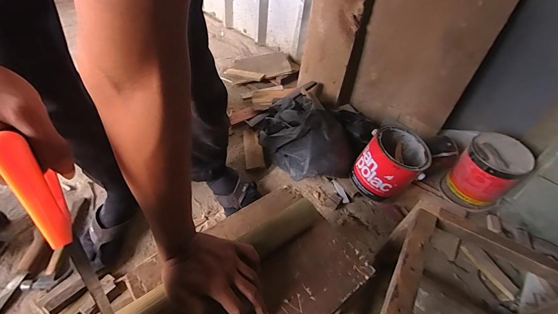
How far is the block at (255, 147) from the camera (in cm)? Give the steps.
Edge pixels: (250, 128), (256, 168)
Physical size ~ 13.6 cm
Apparent size = sqrt((256 - 250)**2 + (168 - 128)**2) = 40 px
Focal length ~ 290 px
Depth = focal length * physical size / apparent size = 290 * 13.6 / 40 = 98.6 cm
